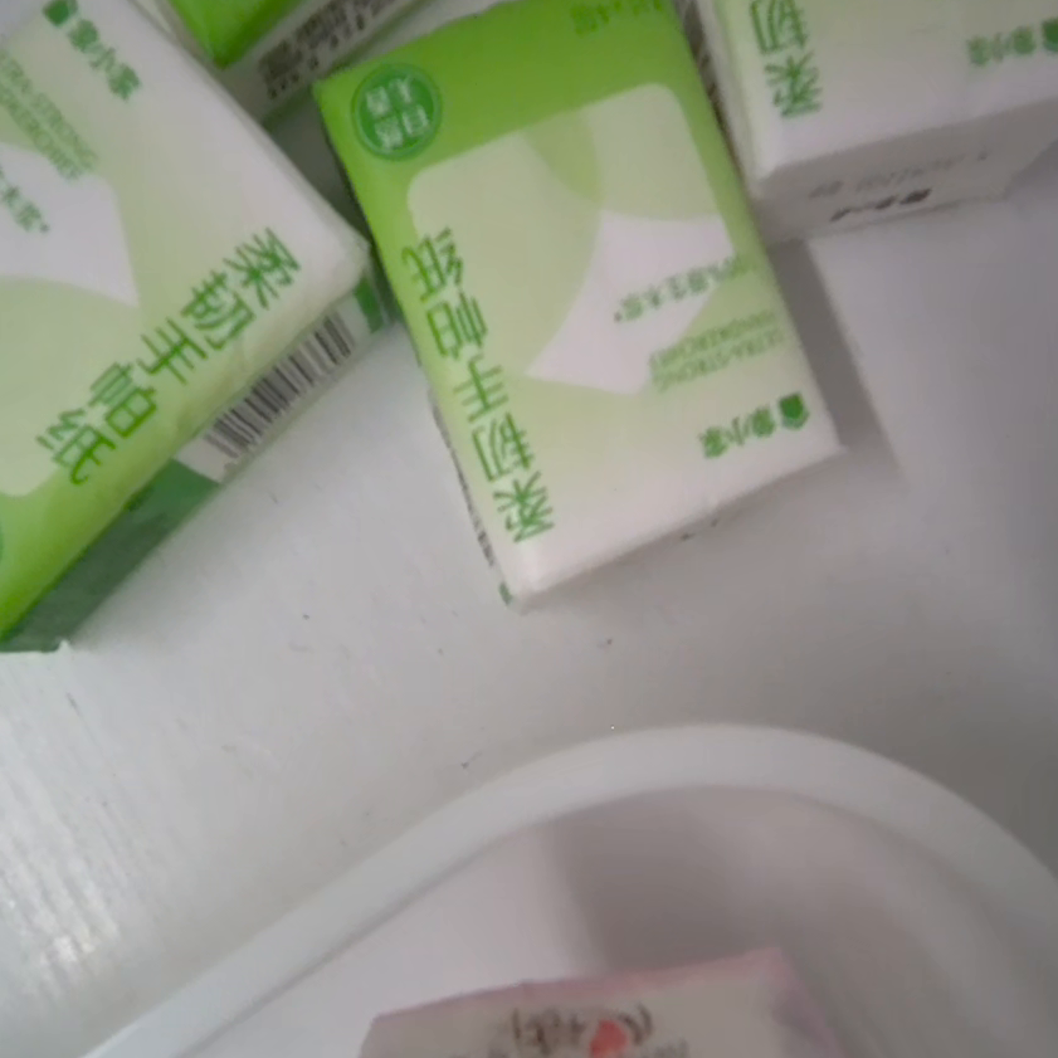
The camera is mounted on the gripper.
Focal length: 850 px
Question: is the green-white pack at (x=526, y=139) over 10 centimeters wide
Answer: nope

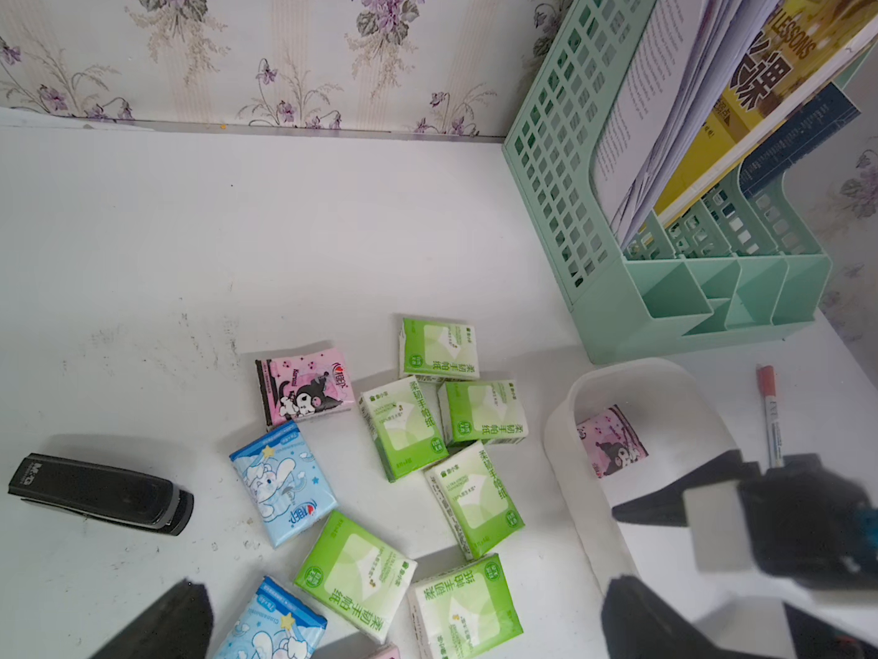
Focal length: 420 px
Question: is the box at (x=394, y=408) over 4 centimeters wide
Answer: yep

